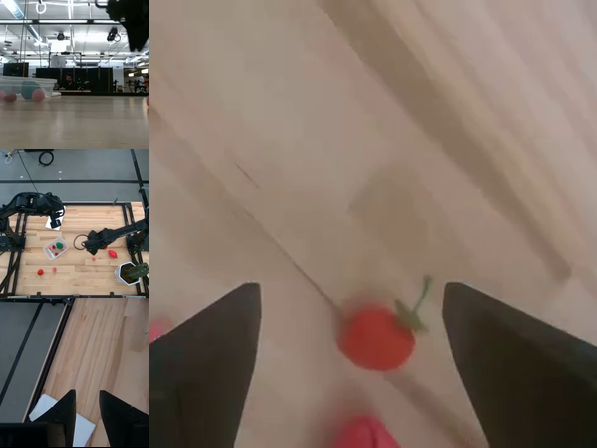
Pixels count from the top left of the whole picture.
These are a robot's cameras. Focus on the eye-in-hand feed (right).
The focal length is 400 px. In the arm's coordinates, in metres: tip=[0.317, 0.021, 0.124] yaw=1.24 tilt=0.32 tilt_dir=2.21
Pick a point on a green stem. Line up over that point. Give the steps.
Green stem: at (412, 319)
Where the gripper would land: (296, 235)
Gap right in the image ~ 0.075 m
Gap up in the image ~ -0.057 m
Image right, in the arm's axes = (cos(yaw), sin(yaw)) = (cos(1.24), sin(1.24)) = (0.325, 0.946)
Image up, in the arm's axes = (-sin(yaw), cos(yaw)) = (-0.946, 0.325)
Move = gap right * image right + gap up * image up = 0.075 * (0.325, 0.946) + (-0.057) * (-0.946, 0.325) = (0.078, 0.052) m
Goal = tip + move = (0.317, 0.021) + (0.078, 0.052) = (0.395, 0.073) m
Length of the move = sqrt(0.078**2 + 0.052**2) = 0.094 m
Lined up already (within 0.02 m)? 0.094 >= 0.02, so no
